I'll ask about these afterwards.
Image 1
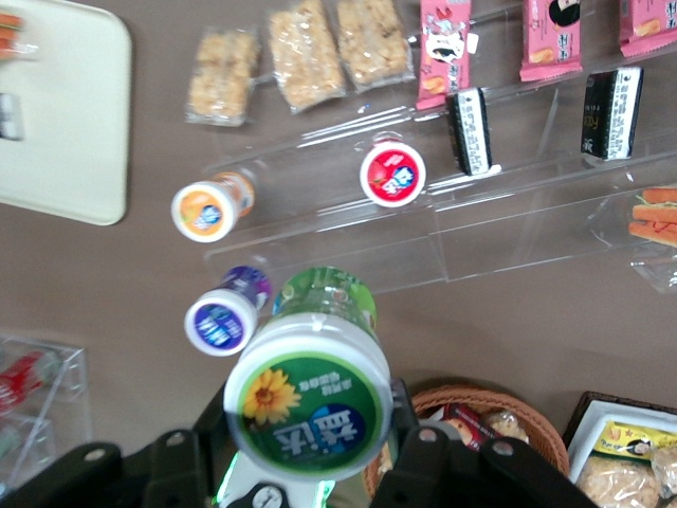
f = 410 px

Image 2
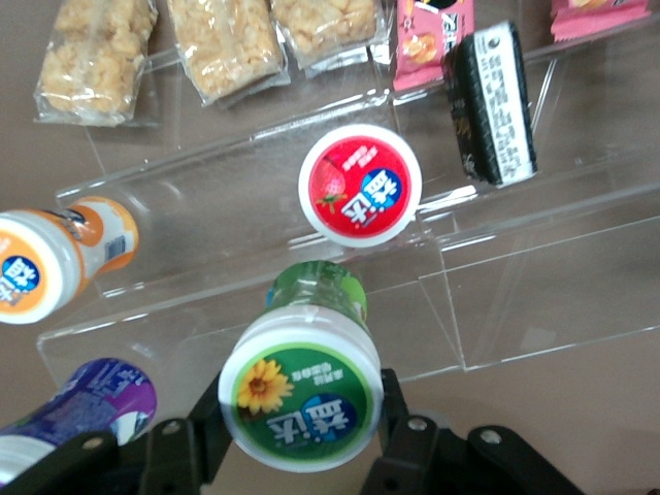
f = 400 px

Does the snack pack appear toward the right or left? left
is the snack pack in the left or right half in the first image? right
